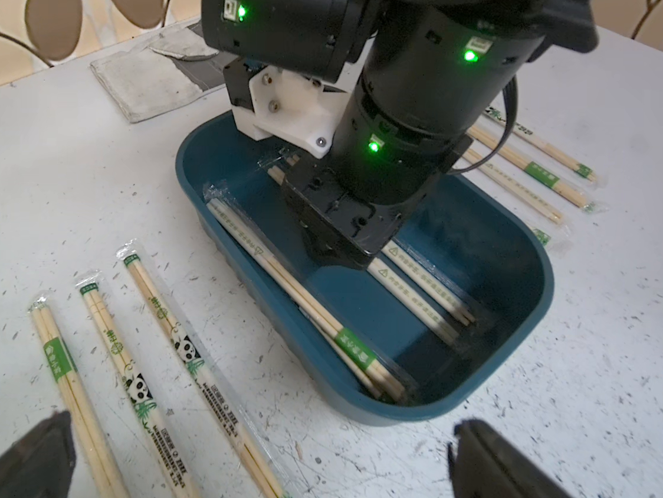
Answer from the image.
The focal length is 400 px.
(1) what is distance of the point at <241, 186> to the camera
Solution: roughly 34.7 cm
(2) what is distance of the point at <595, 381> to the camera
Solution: roughly 29.9 cm
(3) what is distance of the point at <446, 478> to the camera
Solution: roughly 25.2 cm
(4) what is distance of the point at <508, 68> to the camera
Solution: roughly 15.5 cm
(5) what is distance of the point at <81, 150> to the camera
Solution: roughly 35.4 cm
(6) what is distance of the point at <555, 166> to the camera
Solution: roughly 41.5 cm
